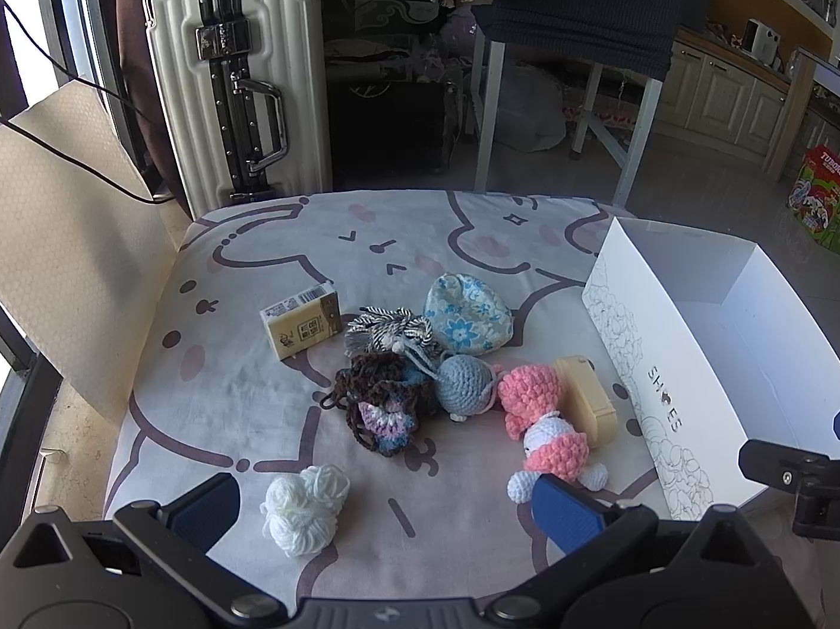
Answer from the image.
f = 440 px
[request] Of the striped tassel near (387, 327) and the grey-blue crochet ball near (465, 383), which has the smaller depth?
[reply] grey-blue crochet ball
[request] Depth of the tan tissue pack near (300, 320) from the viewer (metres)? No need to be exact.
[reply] 0.41
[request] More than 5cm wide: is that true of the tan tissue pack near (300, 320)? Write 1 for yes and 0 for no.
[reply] 1
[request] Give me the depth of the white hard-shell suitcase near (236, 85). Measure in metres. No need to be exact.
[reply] 0.47
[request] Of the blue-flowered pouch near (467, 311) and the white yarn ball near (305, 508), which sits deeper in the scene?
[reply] blue-flowered pouch
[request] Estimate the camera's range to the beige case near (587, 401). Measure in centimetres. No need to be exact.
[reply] 35
